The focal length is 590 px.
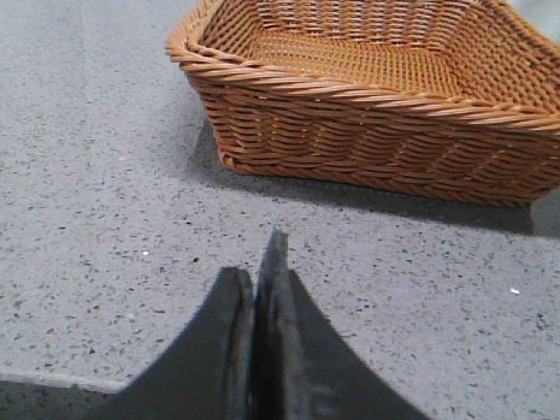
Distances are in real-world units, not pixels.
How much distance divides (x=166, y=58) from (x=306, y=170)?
21.7cm

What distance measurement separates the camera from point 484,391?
0.684 feet

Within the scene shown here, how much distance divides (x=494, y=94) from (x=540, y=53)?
0.039 meters

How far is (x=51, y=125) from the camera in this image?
0.336 meters

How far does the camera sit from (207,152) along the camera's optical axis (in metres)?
0.334

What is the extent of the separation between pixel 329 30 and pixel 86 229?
374mm

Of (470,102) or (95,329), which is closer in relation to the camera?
(95,329)

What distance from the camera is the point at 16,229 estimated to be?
0.809 ft

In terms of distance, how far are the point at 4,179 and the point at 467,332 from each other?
21.7 centimetres

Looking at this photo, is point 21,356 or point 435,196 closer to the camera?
point 21,356

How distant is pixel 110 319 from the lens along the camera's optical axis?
0.210 meters

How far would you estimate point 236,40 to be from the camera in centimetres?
43.3

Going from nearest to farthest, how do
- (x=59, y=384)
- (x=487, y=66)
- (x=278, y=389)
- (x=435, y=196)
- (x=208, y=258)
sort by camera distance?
(x=278, y=389) < (x=59, y=384) < (x=208, y=258) < (x=435, y=196) < (x=487, y=66)

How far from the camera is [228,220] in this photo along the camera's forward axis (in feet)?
0.906

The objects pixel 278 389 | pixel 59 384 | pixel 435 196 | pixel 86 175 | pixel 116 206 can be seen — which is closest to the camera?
pixel 278 389

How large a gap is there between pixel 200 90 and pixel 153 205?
0.193 ft

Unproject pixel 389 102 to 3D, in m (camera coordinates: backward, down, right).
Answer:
(-0.260, -0.047, 0.048)

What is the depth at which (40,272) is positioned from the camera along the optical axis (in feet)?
0.742

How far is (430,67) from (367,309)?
0.336 metres

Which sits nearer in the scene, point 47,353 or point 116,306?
point 47,353

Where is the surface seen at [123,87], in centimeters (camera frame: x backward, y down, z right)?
(-40.3, -8.5, -10.9)

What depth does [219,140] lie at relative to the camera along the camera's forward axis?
1.013ft

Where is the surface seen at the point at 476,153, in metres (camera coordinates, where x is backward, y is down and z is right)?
(-0.288, -0.028, 0.095)
